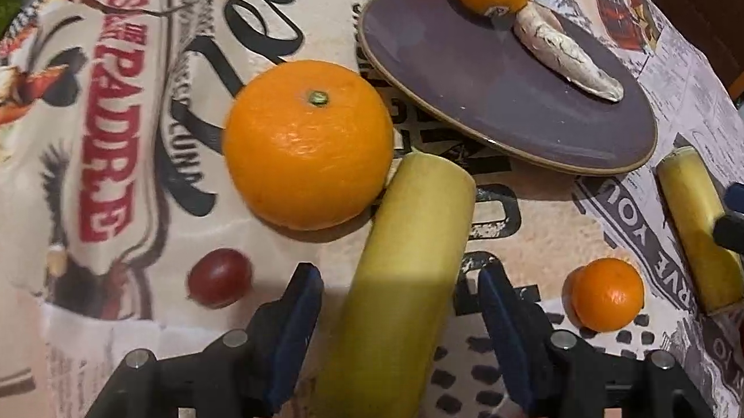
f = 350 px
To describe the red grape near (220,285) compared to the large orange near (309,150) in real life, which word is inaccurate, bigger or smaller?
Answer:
Bigger
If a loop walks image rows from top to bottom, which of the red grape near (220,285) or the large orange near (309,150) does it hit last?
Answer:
The red grape
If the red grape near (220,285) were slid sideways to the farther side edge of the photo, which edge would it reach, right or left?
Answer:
Right
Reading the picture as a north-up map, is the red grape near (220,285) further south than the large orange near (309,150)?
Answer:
Yes
